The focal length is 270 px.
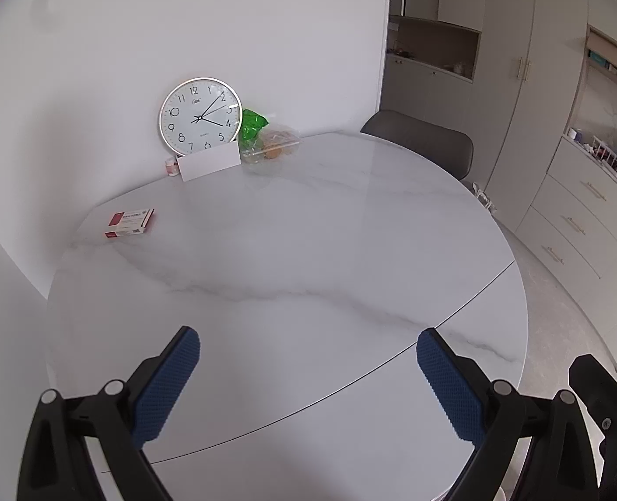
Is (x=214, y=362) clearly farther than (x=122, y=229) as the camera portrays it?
No

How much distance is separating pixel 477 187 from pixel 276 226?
192.0 cm

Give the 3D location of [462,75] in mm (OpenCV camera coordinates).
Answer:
(1202, -1382, 1532)

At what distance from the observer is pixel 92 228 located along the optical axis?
0.62 m

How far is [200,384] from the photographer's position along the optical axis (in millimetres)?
363

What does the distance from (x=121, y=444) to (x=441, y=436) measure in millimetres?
429

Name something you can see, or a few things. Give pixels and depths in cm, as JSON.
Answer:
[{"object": "round white marble-look counter", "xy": [313, 237], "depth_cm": 58.6}, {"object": "crumpled green plastic bag", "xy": [251, 125], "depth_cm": 78.5}, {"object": "small red-and-white cardboard box", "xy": [129, 222], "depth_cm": 59.9}, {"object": "metal-rimmed round clock", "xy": [201, 117], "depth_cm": 69.1}]

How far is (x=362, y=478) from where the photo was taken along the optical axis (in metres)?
0.27

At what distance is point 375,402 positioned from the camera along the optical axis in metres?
0.35

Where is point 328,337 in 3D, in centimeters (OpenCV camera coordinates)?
(3.3, 14.2, 42.7)

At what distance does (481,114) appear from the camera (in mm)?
1527

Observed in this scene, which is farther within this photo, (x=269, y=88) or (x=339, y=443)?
(x=269, y=88)

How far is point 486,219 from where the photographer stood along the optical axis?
65.0 cm

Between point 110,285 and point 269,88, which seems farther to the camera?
point 269,88

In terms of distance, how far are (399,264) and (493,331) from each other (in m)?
0.24

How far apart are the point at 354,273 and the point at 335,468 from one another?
35.1 cm

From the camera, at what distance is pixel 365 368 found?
0.39m

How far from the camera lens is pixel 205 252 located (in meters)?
0.55
